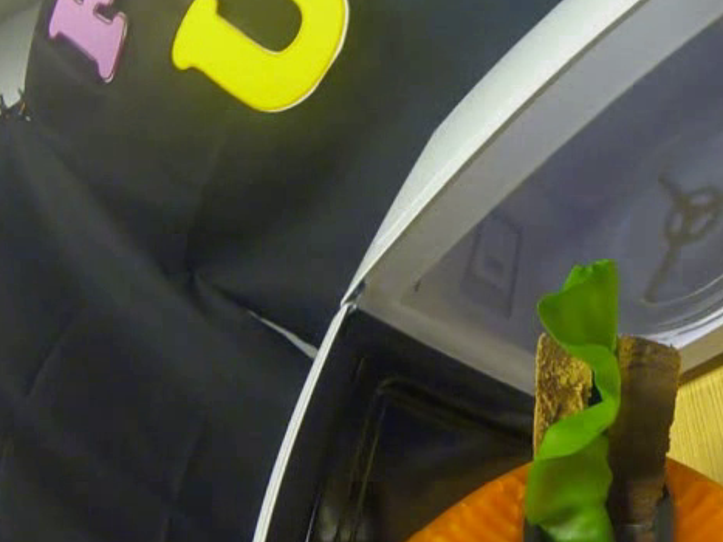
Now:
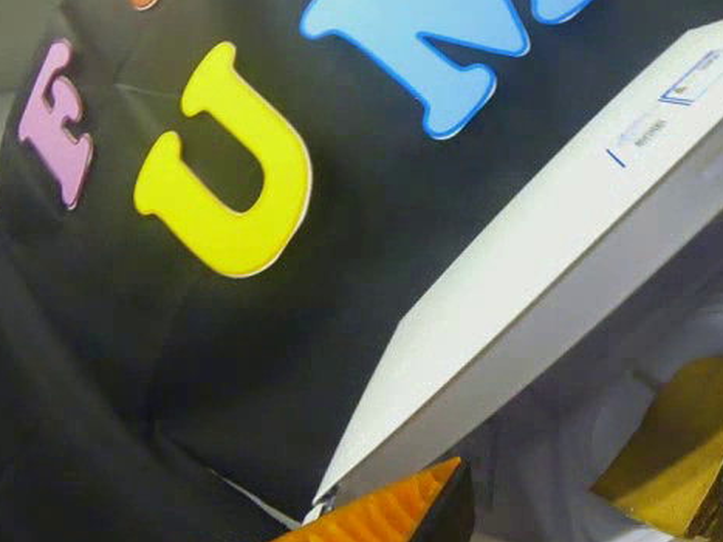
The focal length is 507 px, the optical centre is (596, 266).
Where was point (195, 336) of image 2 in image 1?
[235, 180]
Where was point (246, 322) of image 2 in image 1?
[285, 159]
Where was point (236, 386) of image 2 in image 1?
[275, 223]
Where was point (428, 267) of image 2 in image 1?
[464, 93]
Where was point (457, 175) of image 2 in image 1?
[493, 1]
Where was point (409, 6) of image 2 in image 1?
out of view
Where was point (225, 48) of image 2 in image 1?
out of view
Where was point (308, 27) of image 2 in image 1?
out of view
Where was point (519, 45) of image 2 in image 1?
out of view
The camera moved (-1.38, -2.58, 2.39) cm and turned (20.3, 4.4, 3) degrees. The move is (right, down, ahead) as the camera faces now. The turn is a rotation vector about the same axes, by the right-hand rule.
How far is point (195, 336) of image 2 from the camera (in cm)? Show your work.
In image 1: (235, 180)
Lens distortion: too large to triangulate
Depth by eye ≈ 64.8 cm
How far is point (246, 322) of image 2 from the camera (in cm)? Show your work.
In image 1: (285, 159)
Lens distortion: too large to triangulate
Depth by eye ≈ 65.1 cm
